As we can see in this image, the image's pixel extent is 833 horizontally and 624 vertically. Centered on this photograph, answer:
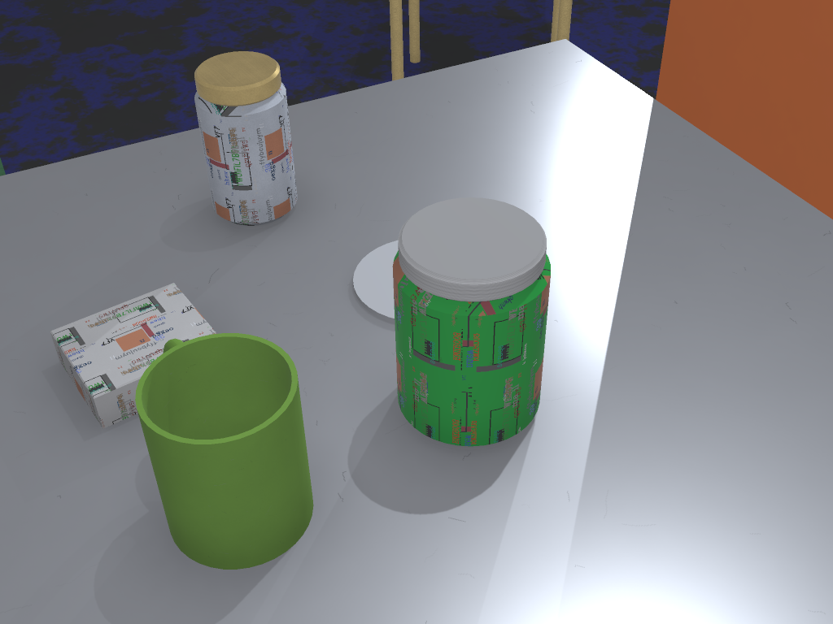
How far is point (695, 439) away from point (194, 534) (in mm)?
292

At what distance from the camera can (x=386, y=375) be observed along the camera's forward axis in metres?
0.641

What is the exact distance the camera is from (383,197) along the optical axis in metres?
0.800

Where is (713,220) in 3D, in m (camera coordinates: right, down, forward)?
(0.227, -0.070, 0.769)

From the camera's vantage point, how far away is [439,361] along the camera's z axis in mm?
548

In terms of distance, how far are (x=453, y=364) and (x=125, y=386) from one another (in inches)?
7.94

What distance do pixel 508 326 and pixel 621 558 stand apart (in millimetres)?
136

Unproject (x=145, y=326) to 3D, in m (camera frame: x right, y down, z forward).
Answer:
(-0.173, 0.009, 0.640)

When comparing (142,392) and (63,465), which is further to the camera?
(63,465)

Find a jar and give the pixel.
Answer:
[470,319]

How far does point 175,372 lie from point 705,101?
74.3 cm

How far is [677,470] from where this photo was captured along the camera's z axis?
576 mm

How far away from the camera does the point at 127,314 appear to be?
650mm

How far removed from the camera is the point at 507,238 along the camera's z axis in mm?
541

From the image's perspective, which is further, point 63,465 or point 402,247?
point 63,465

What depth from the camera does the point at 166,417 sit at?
531 mm

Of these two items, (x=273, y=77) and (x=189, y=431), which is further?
(x=273, y=77)

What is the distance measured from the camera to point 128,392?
1.982 feet
